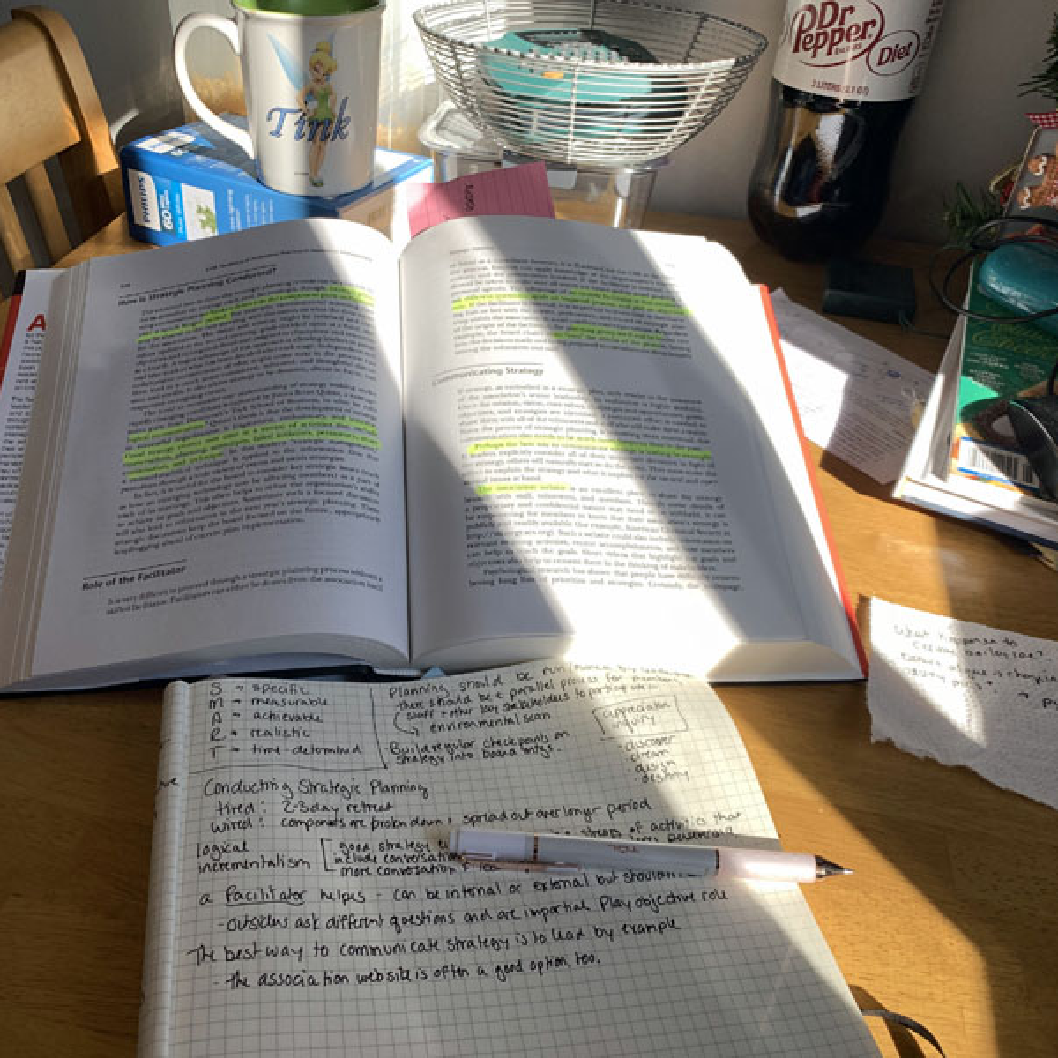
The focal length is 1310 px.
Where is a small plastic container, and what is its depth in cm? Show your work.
Position in the image: (563, 180)
Opposite edges: (420, 133), (648, 205)
Size in the image = √((648 - 420)² + (205 - 133)²) = 239 px
True size ≈ 15.1 cm
Distance from the camera = focal length · true size / size in the image = 1310 · 15.1 / 239 = 82.8 cm
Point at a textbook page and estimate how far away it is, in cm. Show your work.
Position in the image: (214, 461)
Opposite edges: (101, 679), (341, 224)
Size in the image = √((341 - 101)² + (679 - 224)²) = 514 px
True size ≈ 21.3 cm
Distance from the camera = focal length · true size / size in the image = 1310 · 21.3 / 514 = 54.3 cm
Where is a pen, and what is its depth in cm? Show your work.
Position in the image: (637, 856)
Opposite edges: (450, 845), (849, 870)
Size in the image = √((849 - 450)² + (870 - 845)²) = 400 px
True size ≈ 13.7 cm
Distance from the camera = focal length · true size / size in the image = 1310 · 13.7 / 400 = 44.9 cm
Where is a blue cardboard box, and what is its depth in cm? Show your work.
Position in the image: (233, 193)
Opposite edges: (124, 182), (427, 182)
Size in the image = 427 - 124 = 303 px
True size ≈ 17.7 cm
Distance from the camera = focal length · true size / size in the image = 1310 · 17.7 / 303 = 76.5 cm
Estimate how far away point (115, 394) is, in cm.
57.6
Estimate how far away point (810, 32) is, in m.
0.736
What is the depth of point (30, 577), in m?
0.518
